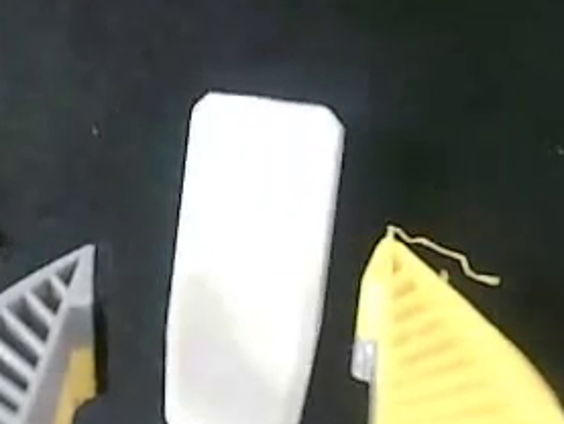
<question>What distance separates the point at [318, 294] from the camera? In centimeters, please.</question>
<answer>13.6 centimeters</answer>
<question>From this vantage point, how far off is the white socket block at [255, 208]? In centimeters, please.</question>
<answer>13.5 centimeters</answer>
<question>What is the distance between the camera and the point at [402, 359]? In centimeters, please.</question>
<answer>11.1 centimeters</answer>
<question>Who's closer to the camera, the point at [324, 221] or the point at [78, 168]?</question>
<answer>The point at [324, 221]</answer>
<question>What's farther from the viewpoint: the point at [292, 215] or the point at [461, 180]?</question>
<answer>The point at [461, 180]</answer>
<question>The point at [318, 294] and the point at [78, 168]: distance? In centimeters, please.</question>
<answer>5.1 centimeters</answer>
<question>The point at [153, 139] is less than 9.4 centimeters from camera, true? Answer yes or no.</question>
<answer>No</answer>
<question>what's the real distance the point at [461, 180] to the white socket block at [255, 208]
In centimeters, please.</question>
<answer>4.4 centimeters</answer>
